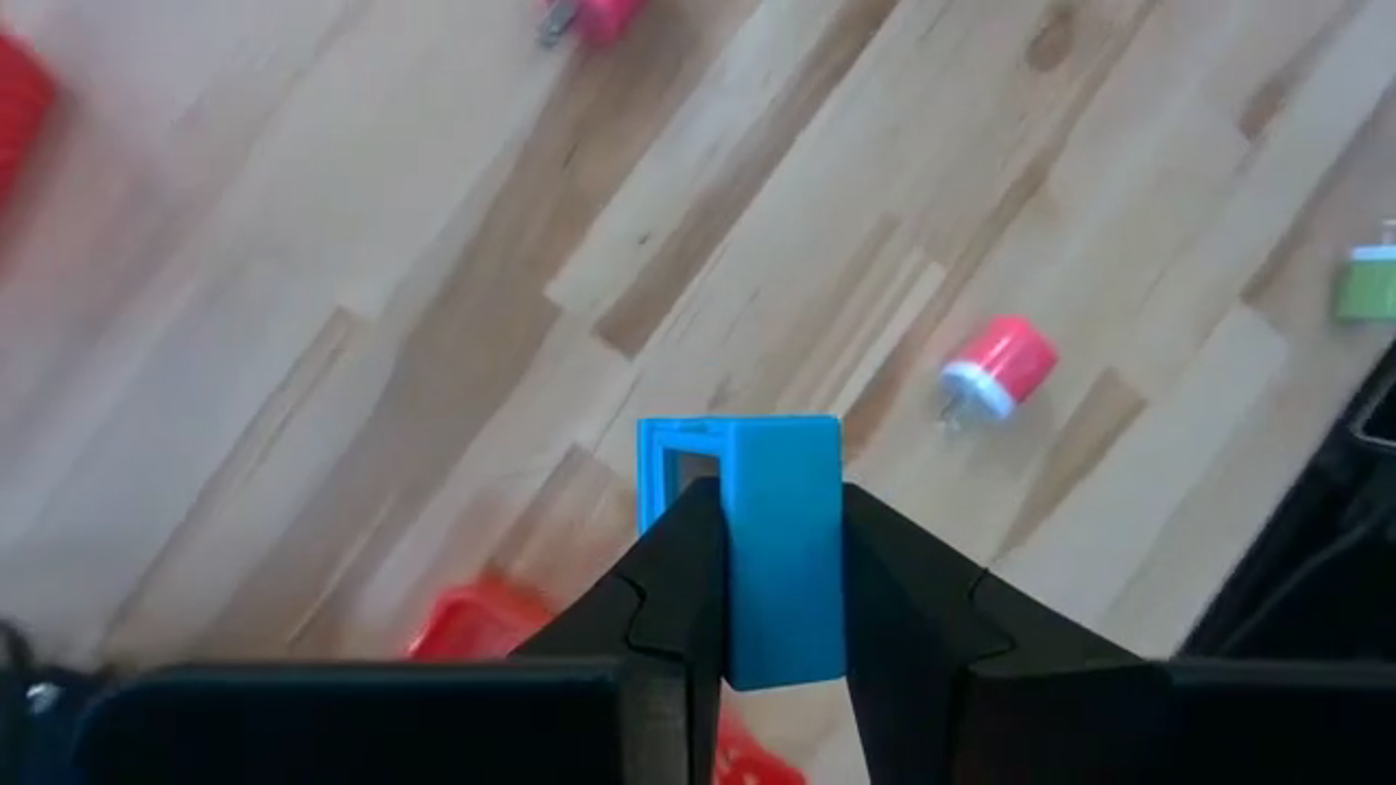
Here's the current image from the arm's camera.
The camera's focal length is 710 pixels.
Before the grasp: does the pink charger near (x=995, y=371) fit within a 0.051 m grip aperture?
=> Yep
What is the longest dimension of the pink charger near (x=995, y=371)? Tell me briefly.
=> Around 0.056 m, longest side.
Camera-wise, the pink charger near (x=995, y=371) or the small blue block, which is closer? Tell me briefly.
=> Closer: the small blue block
